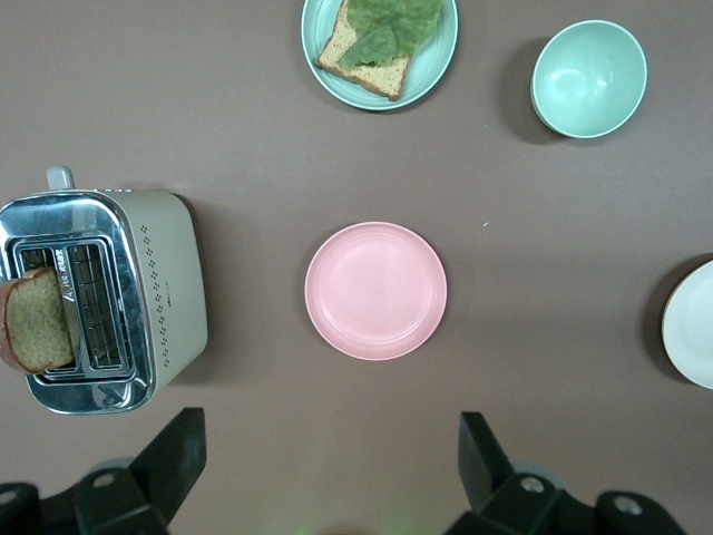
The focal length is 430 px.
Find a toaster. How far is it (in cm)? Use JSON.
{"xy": [119, 247], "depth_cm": 45.5}
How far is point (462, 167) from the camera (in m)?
0.591
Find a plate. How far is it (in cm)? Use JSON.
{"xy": [374, 284], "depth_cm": 62.5}
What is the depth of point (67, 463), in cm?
69.8
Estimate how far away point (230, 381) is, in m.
0.661
